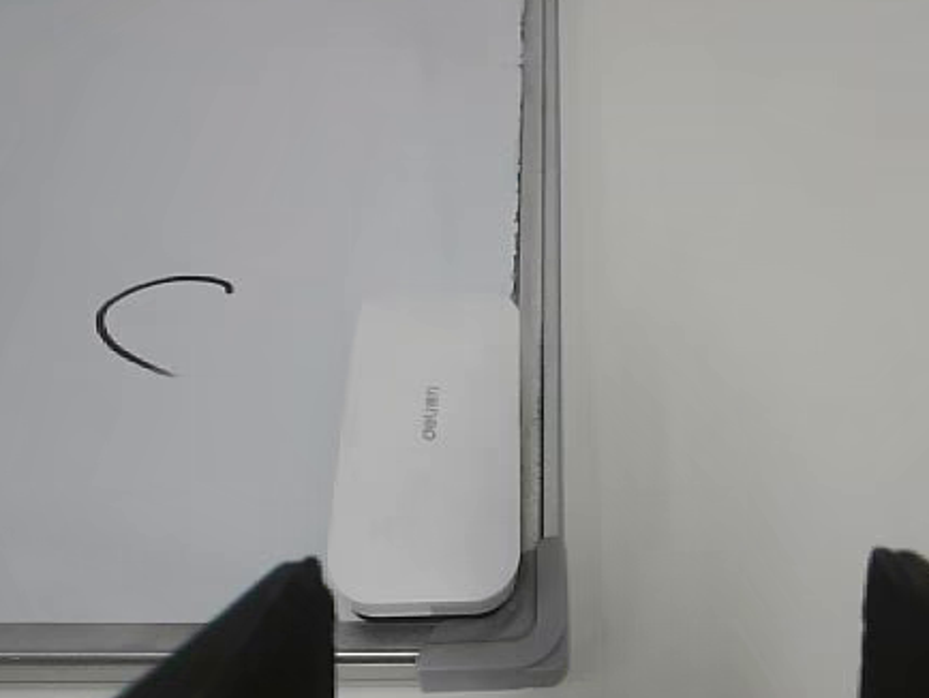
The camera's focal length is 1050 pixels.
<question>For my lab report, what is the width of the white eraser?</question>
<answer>about 6.0 centimetres</answer>
